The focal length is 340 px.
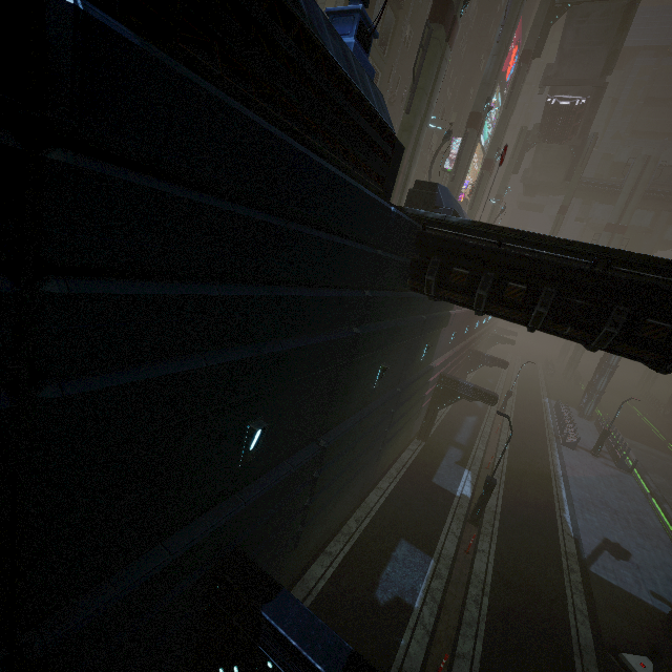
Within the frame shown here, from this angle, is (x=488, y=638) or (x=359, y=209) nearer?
(x=359, y=209)

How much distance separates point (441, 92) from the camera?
33.3 meters

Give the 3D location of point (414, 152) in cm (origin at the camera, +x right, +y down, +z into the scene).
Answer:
(400, -937, 1719)

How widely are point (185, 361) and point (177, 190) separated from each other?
1.89m

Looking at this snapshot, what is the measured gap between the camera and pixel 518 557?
14.9m

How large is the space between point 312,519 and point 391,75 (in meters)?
29.7

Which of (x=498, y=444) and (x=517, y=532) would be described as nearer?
(x=517, y=532)

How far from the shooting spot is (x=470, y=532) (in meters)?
15.6

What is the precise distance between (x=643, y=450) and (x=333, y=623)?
135ft

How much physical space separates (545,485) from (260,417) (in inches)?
895

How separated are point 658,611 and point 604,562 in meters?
2.23

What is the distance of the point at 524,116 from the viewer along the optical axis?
6738 centimetres

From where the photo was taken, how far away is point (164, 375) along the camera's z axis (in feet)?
12.1

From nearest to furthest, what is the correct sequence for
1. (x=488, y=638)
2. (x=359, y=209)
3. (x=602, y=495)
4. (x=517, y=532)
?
1. (x=359, y=209)
2. (x=488, y=638)
3. (x=517, y=532)
4. (x=602, y=495)

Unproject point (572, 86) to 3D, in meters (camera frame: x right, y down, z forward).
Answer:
(24.53, -25.84, 34.81)

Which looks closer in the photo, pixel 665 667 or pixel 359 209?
pixel 359 209

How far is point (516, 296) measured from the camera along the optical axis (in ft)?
26.1

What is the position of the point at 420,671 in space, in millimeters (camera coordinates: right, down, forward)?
(2447, 9711, 9727)

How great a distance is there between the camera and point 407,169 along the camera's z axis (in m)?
17.4

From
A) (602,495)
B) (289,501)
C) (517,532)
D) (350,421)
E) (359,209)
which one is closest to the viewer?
(359,209)

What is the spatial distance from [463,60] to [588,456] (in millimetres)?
39998

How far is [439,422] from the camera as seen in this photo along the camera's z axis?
26203 mm

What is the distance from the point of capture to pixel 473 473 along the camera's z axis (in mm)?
20547
